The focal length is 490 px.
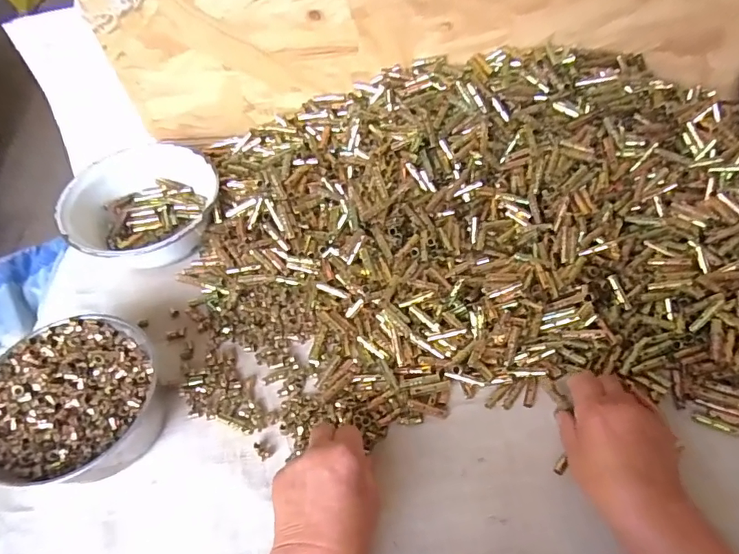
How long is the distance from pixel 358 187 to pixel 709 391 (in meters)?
0.422

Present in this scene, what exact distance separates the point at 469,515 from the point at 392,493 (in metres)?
0.068

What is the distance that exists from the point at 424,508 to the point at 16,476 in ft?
1.121

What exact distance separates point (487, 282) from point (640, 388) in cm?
18.0

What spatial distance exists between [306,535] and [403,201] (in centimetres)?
37.7

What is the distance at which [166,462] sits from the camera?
1.489 ft

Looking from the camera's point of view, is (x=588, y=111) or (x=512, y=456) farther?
(x=588, y=111)

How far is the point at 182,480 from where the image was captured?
1.450 feet

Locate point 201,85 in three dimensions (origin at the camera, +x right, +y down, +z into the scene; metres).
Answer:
(-0.208, -0.238, 0.659)

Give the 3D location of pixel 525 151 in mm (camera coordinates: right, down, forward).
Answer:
(187, -146, 584)

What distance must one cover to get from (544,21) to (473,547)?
579 mm

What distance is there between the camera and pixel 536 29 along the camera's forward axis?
602 mm

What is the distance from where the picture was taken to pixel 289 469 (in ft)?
1.201

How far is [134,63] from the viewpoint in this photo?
25.01 inches

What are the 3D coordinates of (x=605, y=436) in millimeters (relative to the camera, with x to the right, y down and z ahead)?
(180, 121, 350)

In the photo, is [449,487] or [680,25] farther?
[680,25]

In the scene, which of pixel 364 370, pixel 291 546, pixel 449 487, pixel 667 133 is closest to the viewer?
pixel 291 546

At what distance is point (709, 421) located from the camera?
415 millimetres

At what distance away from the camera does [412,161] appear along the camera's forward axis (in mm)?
590

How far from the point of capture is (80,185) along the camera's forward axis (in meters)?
0.625

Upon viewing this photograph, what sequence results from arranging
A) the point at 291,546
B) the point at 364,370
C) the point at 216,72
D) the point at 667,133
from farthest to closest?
the point at 216,72
the point at 667,133
the point at 364,370
the point at 291,546

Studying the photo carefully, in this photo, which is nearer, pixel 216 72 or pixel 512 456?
pixel 512 456

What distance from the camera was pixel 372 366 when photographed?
489 mm
